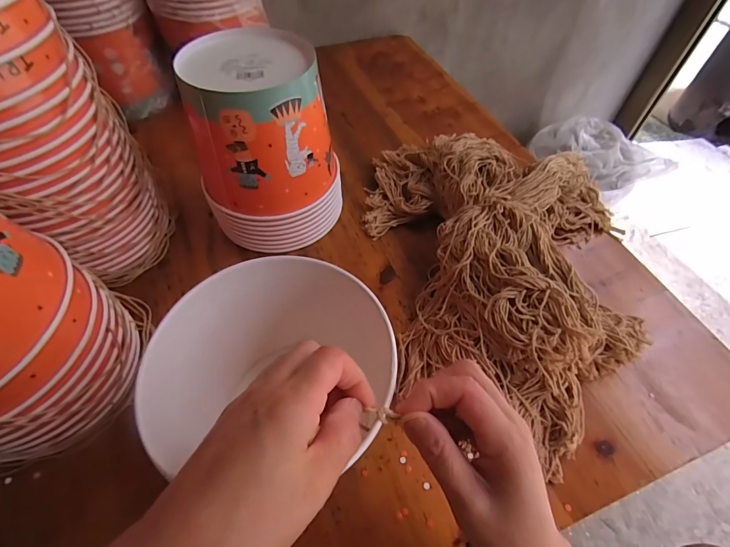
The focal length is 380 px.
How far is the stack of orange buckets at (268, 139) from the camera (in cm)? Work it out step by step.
Opposite edges: (237, 29), (291, 251)
Physical size ≈ 25.6 cm
Size in the image = √((291 − 237)² + (251 − 29)²) = 228 px
Depth = focal length × physical size ÷ size in the image = 380 × 25.6 ÷ 228 = 42.7 cm
